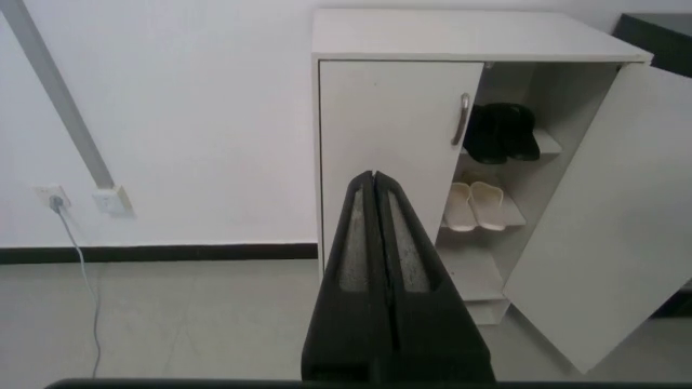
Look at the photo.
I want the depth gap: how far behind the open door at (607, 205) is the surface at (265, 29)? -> My estimate is 0.09 meters.
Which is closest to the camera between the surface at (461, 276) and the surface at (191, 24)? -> Closer: the surface at (191, 24)
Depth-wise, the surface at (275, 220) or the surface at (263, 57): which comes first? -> It's the surface at (263, 57).
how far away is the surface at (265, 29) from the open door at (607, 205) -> roughly 0.62 meters
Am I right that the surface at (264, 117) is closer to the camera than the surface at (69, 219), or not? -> Yes
